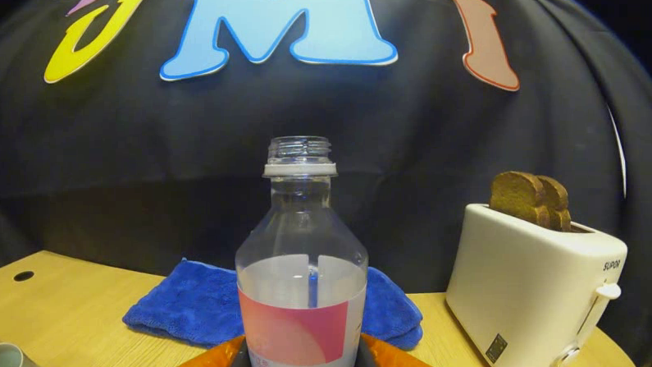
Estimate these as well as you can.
<question>Range to the surface at x=323, y=196?</question>
<answer>roughly 10.7 centimetres</answer>
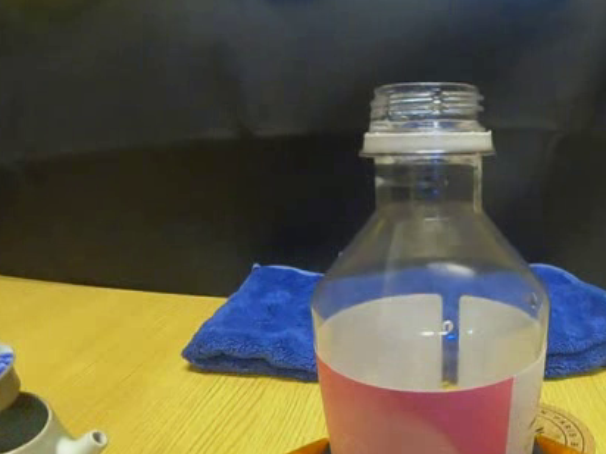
<question>Range to the surface at x=199, y=8?</question>
<answer>roughly 42.5 centimetres</answer>
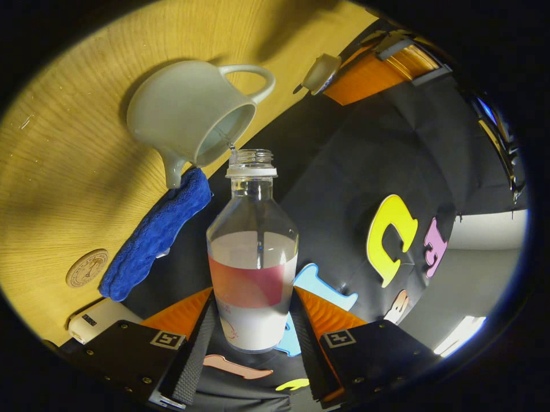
<question>Range to the surface at x=282, y=177?</question>
<answer>roughly 47.1 centimetres</answer>
